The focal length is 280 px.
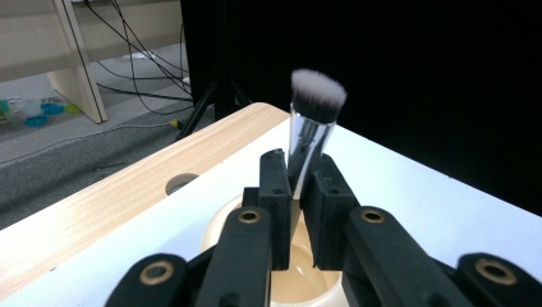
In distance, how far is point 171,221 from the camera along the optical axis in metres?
0.285

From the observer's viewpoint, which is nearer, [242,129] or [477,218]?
[477,218]

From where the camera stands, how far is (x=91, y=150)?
1.302m

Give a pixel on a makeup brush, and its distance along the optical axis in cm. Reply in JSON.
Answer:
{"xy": [309, 131], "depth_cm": 7.6}

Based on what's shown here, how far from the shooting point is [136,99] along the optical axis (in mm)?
1684

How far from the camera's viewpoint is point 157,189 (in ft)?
1.130

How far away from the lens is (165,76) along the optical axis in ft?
6.403

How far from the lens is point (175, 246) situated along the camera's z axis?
0.265 m

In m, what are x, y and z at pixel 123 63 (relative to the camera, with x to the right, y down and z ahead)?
(-1.095, -0.670, 2.043)

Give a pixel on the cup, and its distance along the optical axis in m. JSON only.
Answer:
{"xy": [215, 225], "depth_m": 0.174}

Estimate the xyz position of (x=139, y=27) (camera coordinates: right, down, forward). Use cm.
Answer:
(-64.1, -61.7, 134.7)

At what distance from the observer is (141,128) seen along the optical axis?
4.831 feet

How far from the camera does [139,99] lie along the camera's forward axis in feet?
5.552

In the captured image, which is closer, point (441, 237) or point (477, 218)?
point (441, 237)

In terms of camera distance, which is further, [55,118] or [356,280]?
[55,118]

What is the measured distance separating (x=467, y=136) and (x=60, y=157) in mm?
1563

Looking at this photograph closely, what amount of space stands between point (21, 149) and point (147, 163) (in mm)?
1314

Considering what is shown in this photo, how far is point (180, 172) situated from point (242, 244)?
0.332 metres

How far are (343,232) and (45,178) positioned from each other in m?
1.439
